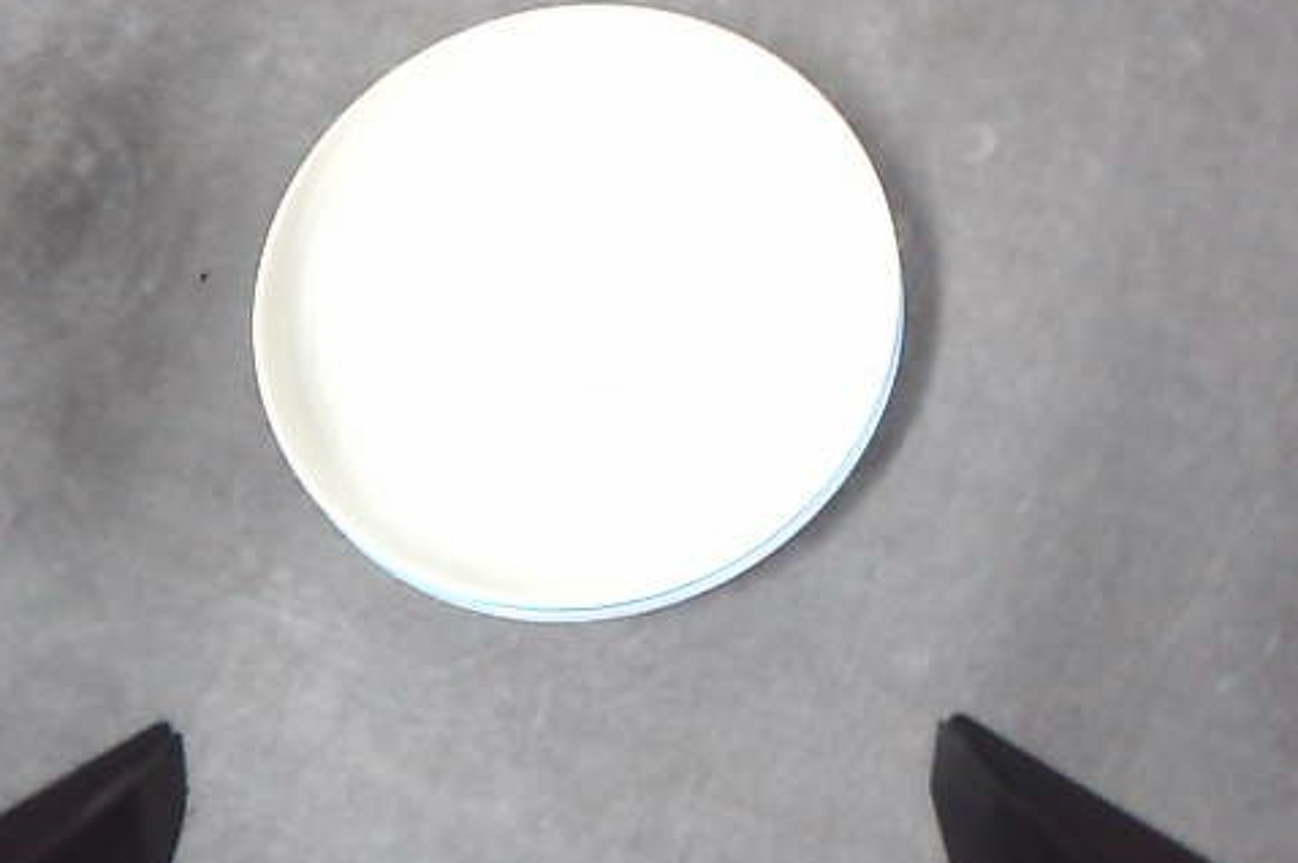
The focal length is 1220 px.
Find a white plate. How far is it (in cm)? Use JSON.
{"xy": [577, 294], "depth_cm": 41.4}
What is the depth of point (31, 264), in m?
0.466
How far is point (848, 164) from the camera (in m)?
0.385
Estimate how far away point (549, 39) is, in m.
0.431
